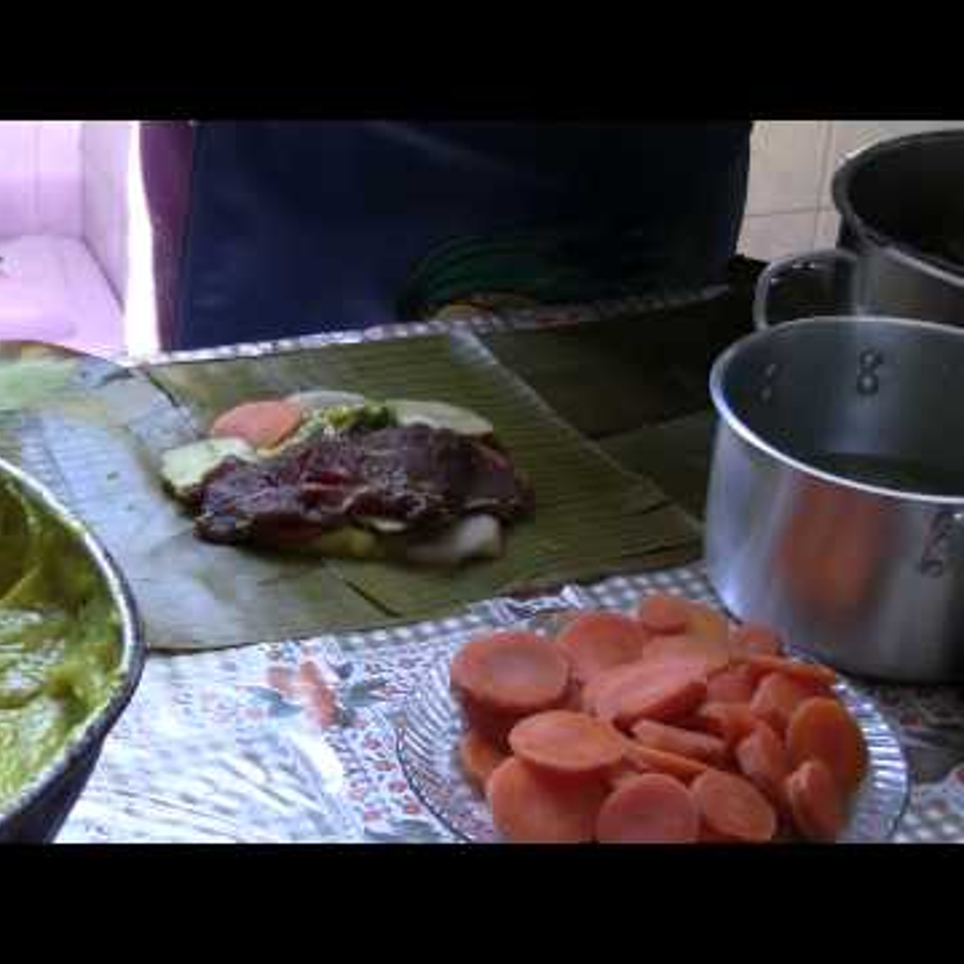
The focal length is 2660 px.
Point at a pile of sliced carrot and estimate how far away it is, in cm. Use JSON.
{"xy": [654, 735], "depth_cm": 104.3}
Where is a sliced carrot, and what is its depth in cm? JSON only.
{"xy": [510, 673], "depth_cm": 107.7}
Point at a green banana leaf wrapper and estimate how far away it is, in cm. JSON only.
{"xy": [309, 593], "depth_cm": 116.7}
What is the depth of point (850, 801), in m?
1.043
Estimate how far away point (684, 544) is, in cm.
121.4
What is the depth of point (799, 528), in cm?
110.5
